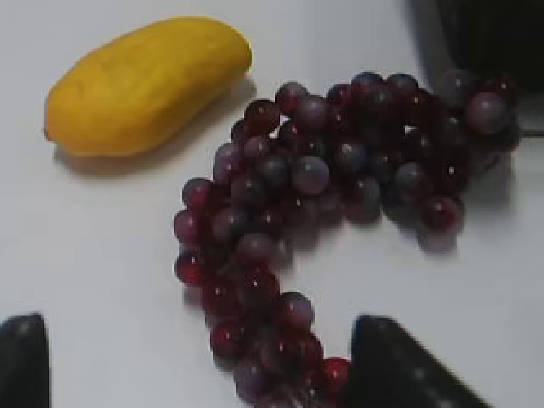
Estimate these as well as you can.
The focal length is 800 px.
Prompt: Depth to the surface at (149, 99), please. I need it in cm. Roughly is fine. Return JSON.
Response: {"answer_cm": 39}

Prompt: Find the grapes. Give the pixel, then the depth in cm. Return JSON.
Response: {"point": [326, 202], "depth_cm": 38}

